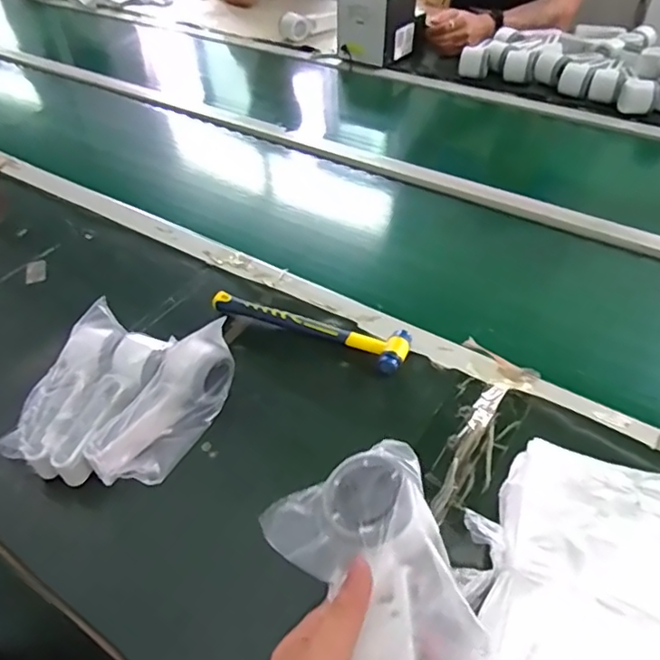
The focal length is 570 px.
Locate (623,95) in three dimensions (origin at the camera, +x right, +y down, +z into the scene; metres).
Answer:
(0.538, -0.430, 1.050)

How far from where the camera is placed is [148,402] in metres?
0.55

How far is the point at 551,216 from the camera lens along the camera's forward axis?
99.1cm

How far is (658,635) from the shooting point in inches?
15.44

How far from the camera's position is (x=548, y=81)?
1.13m

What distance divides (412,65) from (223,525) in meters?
1.20

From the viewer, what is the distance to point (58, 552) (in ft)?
1.65

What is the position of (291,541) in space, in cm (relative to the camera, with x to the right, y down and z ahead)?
(-2.5, 13.7, 36.7)

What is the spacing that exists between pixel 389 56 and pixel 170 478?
3.476ft

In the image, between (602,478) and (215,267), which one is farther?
(215,267)

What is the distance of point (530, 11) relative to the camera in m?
1.38

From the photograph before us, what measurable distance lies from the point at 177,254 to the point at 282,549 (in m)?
0.55

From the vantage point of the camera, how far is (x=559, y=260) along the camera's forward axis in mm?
1019

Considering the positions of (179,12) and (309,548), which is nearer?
(309,548)

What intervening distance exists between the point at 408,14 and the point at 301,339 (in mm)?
928

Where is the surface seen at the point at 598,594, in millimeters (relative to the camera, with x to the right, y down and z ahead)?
(188, 185, 400)

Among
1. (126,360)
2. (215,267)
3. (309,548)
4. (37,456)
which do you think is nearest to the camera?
(309,548)

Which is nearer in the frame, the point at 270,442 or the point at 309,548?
the point at 309,548

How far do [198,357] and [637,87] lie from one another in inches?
37.90

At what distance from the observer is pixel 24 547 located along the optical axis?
0.50 metres

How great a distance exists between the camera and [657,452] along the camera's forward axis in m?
0.54

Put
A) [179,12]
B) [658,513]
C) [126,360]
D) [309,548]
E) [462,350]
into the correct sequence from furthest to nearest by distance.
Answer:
1. [179,12]
2. [462,350]
3. [126,360]
4. [658,513]
5. [309,548]

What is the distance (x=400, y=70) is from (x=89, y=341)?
0.99m
